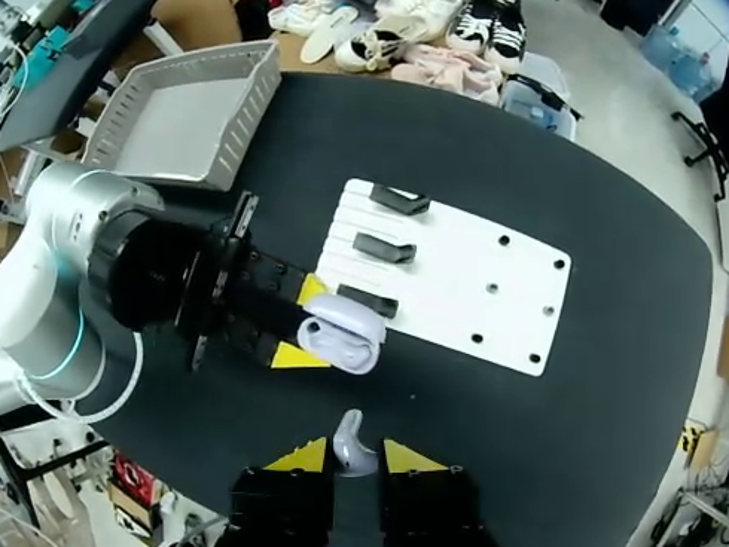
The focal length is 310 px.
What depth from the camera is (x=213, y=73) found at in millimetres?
424

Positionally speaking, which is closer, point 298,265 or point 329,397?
point 329,397

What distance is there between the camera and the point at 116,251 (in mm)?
126

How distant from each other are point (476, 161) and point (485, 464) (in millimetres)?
392

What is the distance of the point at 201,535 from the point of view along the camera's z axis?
1006 mm

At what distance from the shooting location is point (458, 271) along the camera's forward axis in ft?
1.154

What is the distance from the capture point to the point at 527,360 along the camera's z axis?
12.97 inches

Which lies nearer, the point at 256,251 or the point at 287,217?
the point at 256,251

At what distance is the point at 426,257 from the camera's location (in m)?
0.357

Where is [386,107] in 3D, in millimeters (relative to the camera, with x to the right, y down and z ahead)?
(31, -237, 402)

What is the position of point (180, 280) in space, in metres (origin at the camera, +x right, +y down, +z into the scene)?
(-0.124, 0.001, 0.188)

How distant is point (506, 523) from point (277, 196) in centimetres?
55.7

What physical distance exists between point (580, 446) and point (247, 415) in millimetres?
464

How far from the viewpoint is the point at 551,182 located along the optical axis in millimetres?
366

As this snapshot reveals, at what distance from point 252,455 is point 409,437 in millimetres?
213

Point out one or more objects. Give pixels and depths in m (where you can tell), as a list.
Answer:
- open case (342,329): 0.181 m
- small white earbud (347,445)

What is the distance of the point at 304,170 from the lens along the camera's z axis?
1.302ft
